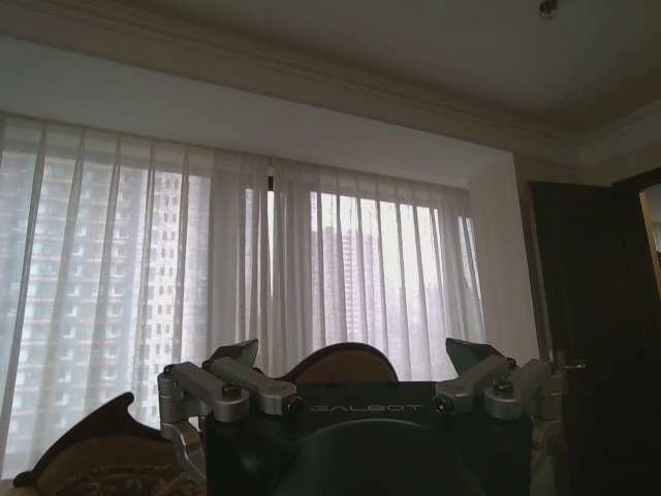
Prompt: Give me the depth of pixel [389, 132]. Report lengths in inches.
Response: 90.2 in

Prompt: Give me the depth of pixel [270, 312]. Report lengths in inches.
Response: 103.4 in

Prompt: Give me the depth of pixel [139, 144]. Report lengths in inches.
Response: 97.4 in

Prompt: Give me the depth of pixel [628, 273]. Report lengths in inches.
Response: 96.1 in

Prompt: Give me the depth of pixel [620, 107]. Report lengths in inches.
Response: 98.7 in

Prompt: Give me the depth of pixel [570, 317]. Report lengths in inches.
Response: 89.9 in

